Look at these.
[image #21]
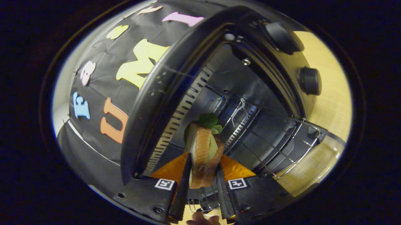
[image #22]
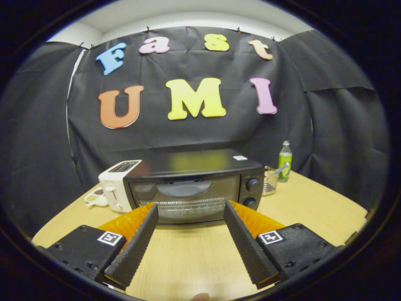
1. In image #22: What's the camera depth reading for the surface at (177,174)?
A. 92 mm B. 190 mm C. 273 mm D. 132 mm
C
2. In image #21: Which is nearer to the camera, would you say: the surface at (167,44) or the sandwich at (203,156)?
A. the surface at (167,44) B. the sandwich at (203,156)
B
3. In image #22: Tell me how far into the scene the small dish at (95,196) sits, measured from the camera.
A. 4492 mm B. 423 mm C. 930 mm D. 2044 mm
B
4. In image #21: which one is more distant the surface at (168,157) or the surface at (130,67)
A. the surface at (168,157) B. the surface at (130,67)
B
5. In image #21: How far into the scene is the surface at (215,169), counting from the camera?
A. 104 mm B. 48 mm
A
